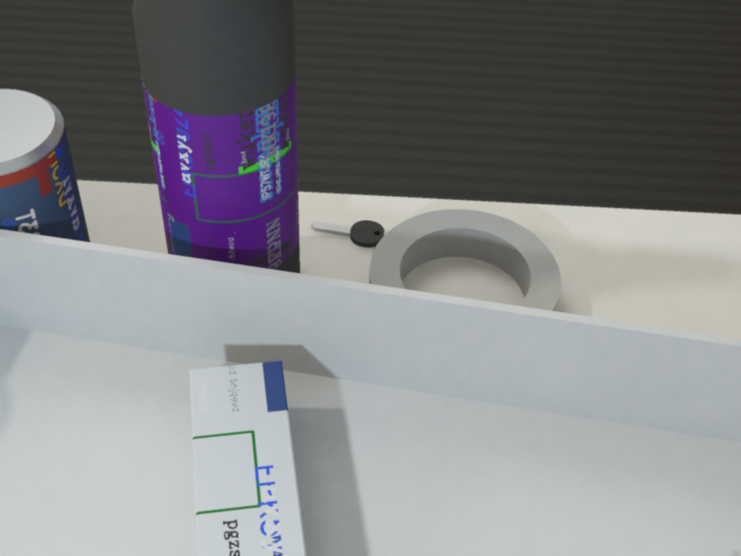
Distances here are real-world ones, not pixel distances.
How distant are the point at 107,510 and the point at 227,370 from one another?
89 mm

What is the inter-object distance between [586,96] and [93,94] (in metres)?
1.05

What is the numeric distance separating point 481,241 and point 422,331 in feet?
0.40

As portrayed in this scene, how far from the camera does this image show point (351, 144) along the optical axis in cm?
211.3

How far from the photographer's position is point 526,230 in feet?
2.07

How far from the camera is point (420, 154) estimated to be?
6.884 ft

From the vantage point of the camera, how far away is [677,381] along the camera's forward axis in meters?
0.53

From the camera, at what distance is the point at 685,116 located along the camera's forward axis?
2.21 meters

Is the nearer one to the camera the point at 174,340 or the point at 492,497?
the point at 492,497

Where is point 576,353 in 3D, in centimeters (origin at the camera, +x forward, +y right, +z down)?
(52.6, 10.4, 3.8)

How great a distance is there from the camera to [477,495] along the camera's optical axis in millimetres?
523

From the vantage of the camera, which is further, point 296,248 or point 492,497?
point 296,248

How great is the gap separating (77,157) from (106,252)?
1.60 meters

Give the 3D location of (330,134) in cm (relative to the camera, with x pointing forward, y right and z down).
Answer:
(213.4, -8.1, -29.2)

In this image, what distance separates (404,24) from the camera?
2.44 meters

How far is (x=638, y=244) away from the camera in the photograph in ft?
2.17

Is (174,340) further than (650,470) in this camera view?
Yes

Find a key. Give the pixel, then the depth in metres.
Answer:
(356,232), 0.656 metres
